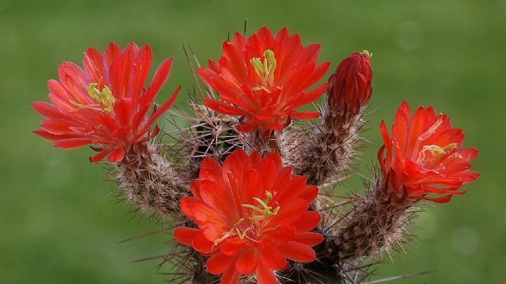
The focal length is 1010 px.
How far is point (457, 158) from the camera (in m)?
0.42
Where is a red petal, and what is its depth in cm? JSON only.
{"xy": [223, 107], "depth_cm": 38.6}
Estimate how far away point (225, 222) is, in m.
0.39
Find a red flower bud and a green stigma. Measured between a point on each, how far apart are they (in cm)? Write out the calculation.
Red flower bud: pixel (351, 84), depth ≈ 42.2 cm
Green stigma: pixel (263, 206), depth ≈ 38.1 cm
Gap across the image ≈ 6.1 cm
Depth gap = 42.2 - 38.1 = 4.1 cm
Total distance = √(gap across the image² + depth gap²) = √(6.1² + 4.1²) = 7.3 cm
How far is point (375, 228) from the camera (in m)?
0.43
